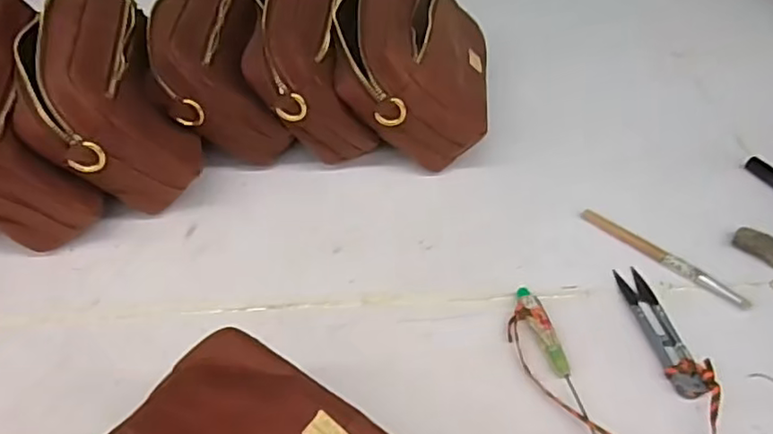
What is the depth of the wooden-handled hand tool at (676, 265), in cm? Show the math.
Edges: (583, 211), (750, 307)
Physical span across the line of sight ~ 14.1 cm
Apparent span = sqrt((750 - 583)**2 + (307 - 211)**2) = 193 px
Focal length ~ 620 px
Distance = focal length * physical span / apparent span = 620 * 14.1 / 193 = 45.3 cm
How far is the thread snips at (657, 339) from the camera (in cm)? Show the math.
Edges: (630, 267), (700, 396)
Physical span across the line of sight ~ 9.6 cm
Apparent span = sqrt((700 - 630)**2 + (396 - 267)**2) = 147 px
Distance = focal length * physical span / apparent span = 620 * 9.6 / 147 = 40.5 cm
